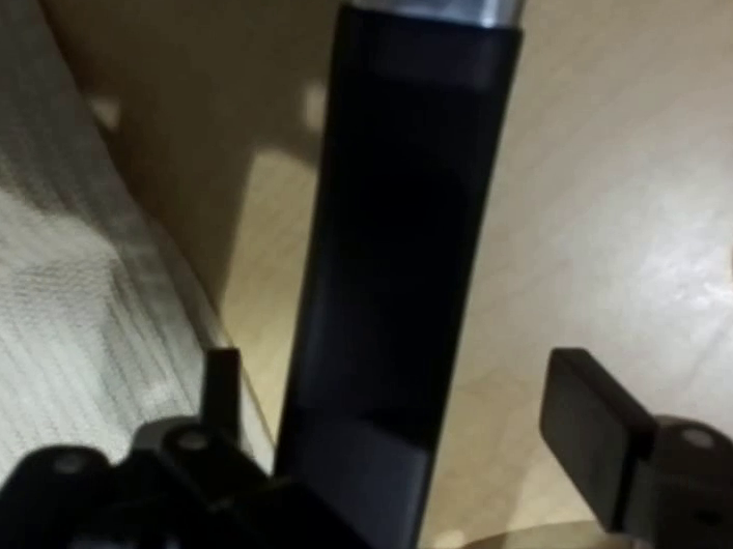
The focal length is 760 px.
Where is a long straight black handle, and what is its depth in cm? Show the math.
Location: (378, 442)
Endpoints: (308, 262), (465, 294)
Size in the image = √((465 − 308)² + (294 − 262)²) = 160 px
Actual size ≈ 3.1 cm
Distance from the camera = focal length × actual size / size in the image = 760 × 3.1 / 160 = 14.7 cm
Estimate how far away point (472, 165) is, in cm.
13.6
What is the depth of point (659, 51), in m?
0.183
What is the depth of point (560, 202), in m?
0.201
